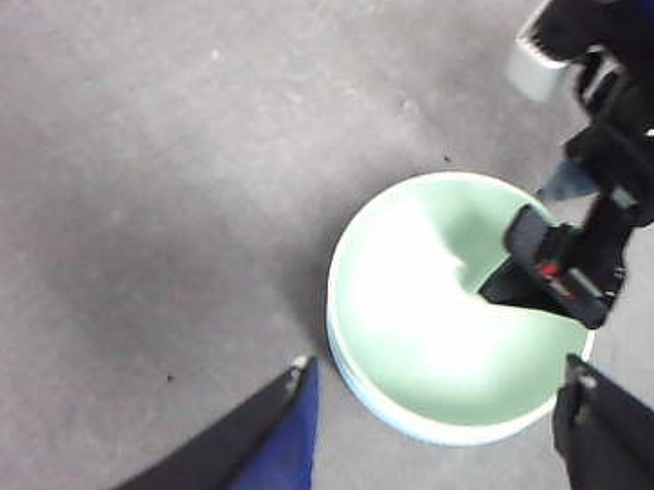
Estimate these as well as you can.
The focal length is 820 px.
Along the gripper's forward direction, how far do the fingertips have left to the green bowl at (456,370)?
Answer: 28.4 centimeters
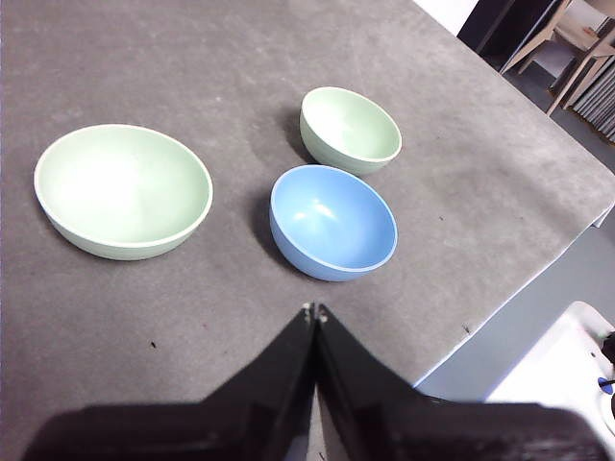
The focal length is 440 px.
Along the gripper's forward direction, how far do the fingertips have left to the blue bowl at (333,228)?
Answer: 34.9 centimeters
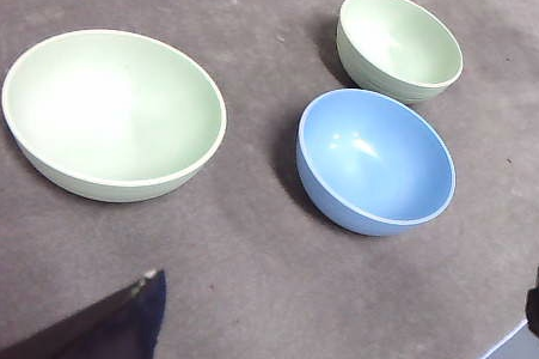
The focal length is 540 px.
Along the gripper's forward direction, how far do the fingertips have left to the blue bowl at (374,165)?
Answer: 35.0 centimeters
